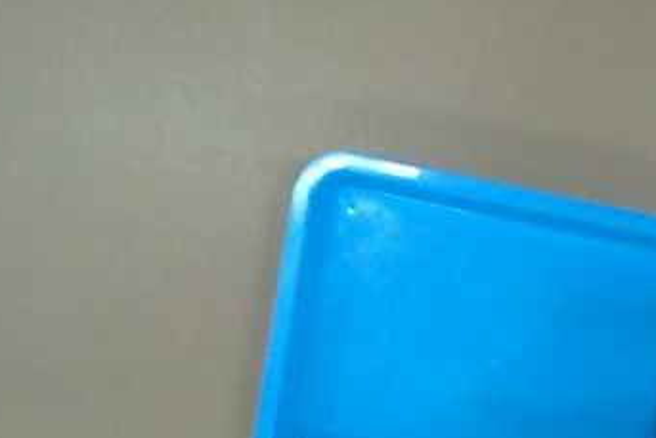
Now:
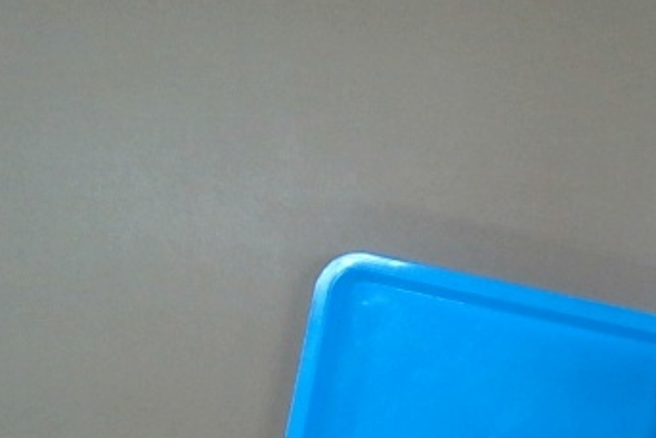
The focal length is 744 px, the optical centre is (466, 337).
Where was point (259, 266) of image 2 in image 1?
[232, 171]
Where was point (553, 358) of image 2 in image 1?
[562, 271]
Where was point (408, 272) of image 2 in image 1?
[399, 175]
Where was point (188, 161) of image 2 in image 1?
[148, 52]
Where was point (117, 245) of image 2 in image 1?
[75, 150]
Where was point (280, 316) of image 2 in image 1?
[257, 227]
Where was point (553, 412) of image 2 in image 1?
[562, 331]
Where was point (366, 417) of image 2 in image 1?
[355, 338]
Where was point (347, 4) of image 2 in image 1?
out of view
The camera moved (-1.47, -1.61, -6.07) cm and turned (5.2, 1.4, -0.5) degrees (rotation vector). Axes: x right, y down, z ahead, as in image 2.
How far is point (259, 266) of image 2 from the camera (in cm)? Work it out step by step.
Match in image 1: (232, 171)
Lens distortion: small
With the camera's turn undone = (232, 171) rotated by (-5.2, -1.4, 0.5) degrees = (217, 238)
Parallax in x = 217 - 259 = -42 px
Pixels from centre = 217 - 466 = -249 px
Depth = (focal length × move right - pixels from centre × move ahead) / parallax = (744 × (-1.47) - (-249) × (-6.07)) / (-42) = (-1093.68 - 1511.43) / (-42) = -2605.11 / (-42) = 62.0 cm
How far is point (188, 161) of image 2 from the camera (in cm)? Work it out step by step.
Match in image 1: (148, 52)
Lens distortion: small
With the camera's turn undone = (148, 52) rotated by (-5.2, -1.4, 0.5) degrees = (138, 122)
Parallax in x = 138 - 188 = -50 px
Pixels from centre = 138 - 466 = -328 px
Depth = (focal length × move right - pixels from centre × move ahead) / parallax = (744 × (-1.47) - (-328) × (-6.07)) / (-50) = (-1093.68 - 1990.96) / (-50) = -3084.64 / (-50) = 61.7 cm
